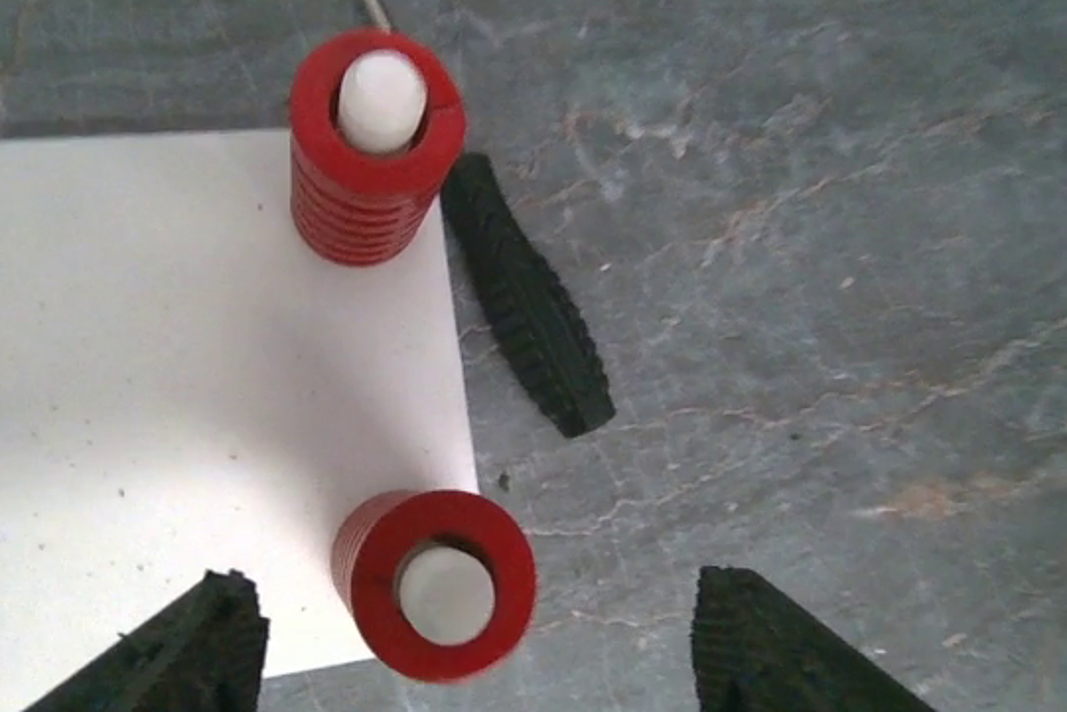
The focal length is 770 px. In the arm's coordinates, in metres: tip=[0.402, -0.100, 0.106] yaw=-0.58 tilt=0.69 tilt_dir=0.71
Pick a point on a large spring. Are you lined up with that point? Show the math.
Large spring: at (507, 576)
Spot straight below the gripper: (458, 630)
Offset right in the image: about 0.008 m
Offset up in the image: about 0.008 m
Image right, in the arm's axes = (cos(yaw), sin(yaw)) = (cos(-0.58), sin(-0.58)) = (0.836, -0.548)
Image up, in the arm's axes = (-sin(yaw), cos(yaw)) = (0.548, 0.836)
Move = offset right * image right + offset up * image up = 0.008 * (0.836, -0.548) + 0.008 * (0.548, 0.836) = (0.011, 0.002) m
Target = tip + move = (0.402, -0.100) + (0.011, 0.002) = (0.413, -0.098) m
Distance to move = sqrt(0.011^2 + 0.002^2) = 0.011 m
Lined up (within 0.02 m)? 0.011 < 0.02, so yes
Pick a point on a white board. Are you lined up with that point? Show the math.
White board: at (77, 411)
Spot straight below the gripper: (458, 630)
Offset right in the image: about -0.072 m
Offset up in the image: about 0.040 m
Image right, in the arm's axes = (cos(yaw), sin(yaw)) = (cos(-0.58), sin(-0.58)) = (0.836, -0.548)
Image up, in the arm's axes = (-sin(yaw), cos(yaw)) = (0.548, 0.836)
Move = offset right * image right + offset up * image up = -0.072 * (0.836, -0.548) + 0.040 * (0.548, 0.836) = (-0.038, 0.073) m
Target = tip + move = (0.402, -0.100) + (-0.038, 0.073) = (0.364, -0.027) m
Distance to move = sqrt((-0.038)^2 + 0.073^2) = 0.082 m
Lined up (within 0.02 m)? 0.082 >= 0.02, so no
